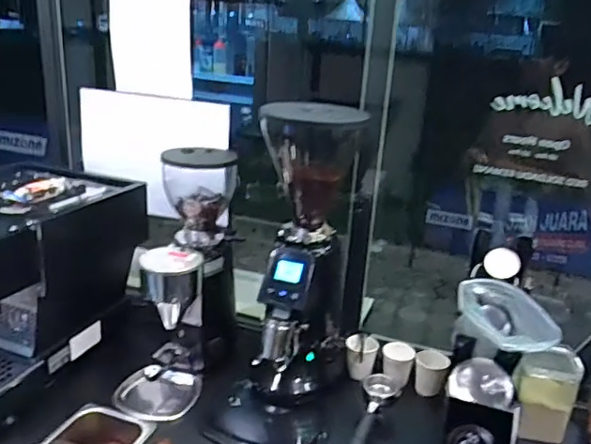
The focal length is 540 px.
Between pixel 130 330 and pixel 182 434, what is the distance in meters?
0.366

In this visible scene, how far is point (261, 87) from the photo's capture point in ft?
8.397

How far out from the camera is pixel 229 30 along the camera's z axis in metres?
2.740

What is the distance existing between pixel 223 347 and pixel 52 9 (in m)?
0.905

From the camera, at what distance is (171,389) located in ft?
3.912

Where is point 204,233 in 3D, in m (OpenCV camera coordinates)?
(-0.192, 0.024, 1.154)

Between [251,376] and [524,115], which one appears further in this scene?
[524,115]

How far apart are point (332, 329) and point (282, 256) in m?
0.211

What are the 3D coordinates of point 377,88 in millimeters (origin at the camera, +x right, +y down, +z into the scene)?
(170, -276, 1113)

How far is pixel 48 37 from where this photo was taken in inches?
52.96

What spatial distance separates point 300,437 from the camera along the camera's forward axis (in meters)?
1.202

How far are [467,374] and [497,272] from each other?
17.7 cm

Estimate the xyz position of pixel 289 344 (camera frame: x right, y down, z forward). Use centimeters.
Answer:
(-1.1, 23.4, 103.8)

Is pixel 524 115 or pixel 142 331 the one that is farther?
pixel 524 115

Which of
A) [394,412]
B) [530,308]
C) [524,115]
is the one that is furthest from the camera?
[524,115]

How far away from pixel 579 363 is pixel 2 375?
108.8 cm

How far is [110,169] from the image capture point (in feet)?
4.636

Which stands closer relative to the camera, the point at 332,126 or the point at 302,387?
the point at 332,126

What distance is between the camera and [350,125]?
1.004 meters

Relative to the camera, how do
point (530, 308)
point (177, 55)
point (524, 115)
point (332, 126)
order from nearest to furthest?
point (530, 308) → point (332, 126) → point (177, 55) → point (524, 115)

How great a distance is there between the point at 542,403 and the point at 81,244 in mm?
959

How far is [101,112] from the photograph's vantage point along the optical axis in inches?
54.10

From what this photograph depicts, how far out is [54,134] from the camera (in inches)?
56.62
